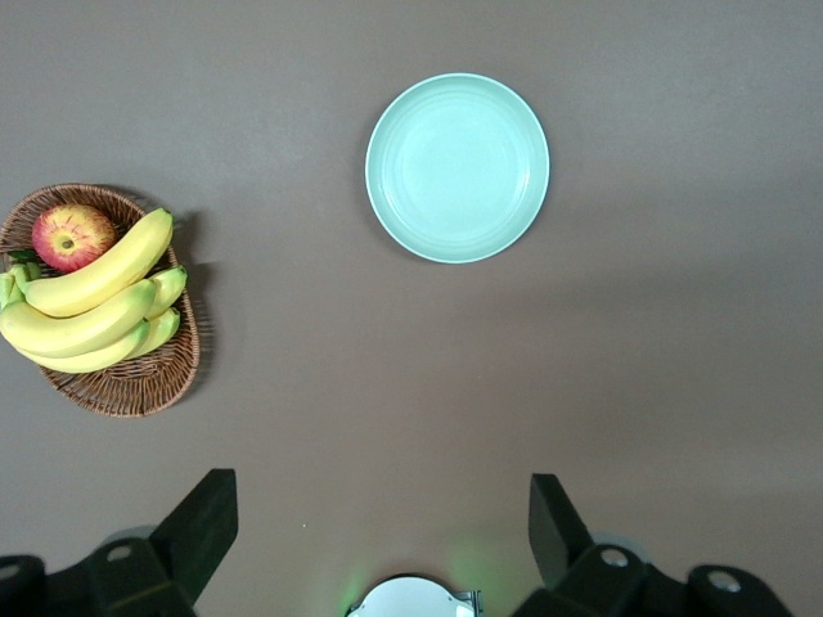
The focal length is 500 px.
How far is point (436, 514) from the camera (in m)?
0.686
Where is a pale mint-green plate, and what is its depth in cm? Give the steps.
Position in the image: (458, 148)
Opposite edges: (457, 73), (457, 262)
Span in the image = 262 − 73 = 189 px
Real span ≈ 19.8 cm
Depth = focal length × real span / span in the image = 500 × 19.8 / 189 = 52.4 cm
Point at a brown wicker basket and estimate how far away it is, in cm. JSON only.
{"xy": [135, 388], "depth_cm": 61.3}
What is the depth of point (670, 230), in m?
0.581
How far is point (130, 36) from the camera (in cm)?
52.0
